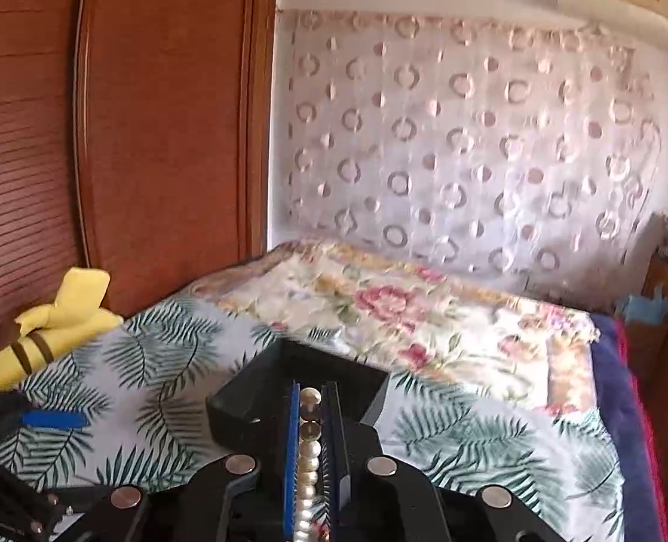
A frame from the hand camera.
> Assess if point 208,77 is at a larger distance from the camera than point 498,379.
yes
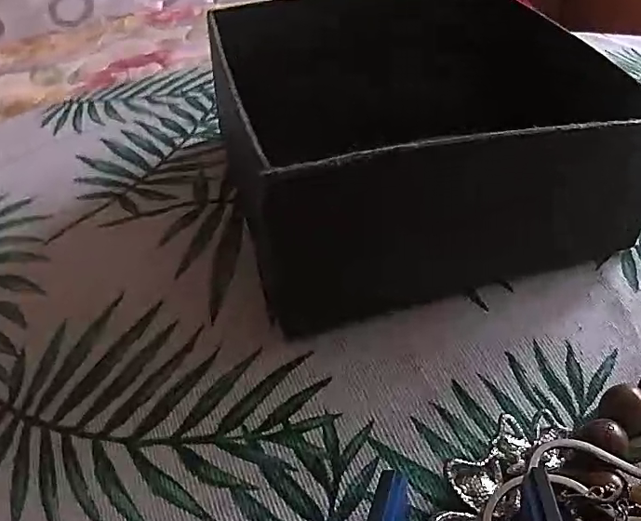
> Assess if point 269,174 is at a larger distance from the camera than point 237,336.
no
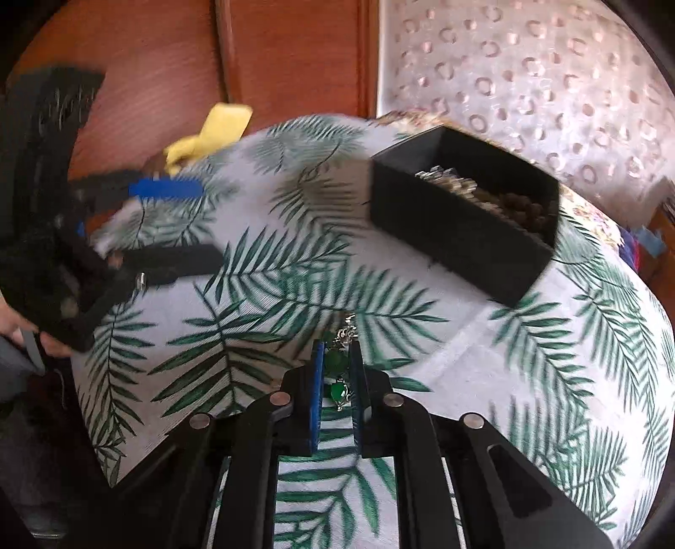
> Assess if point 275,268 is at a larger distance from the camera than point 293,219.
no
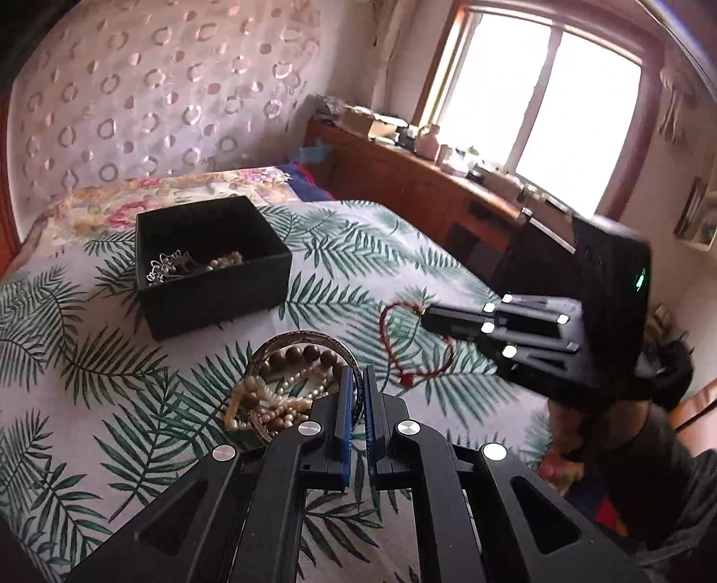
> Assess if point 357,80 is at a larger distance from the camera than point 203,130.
yes
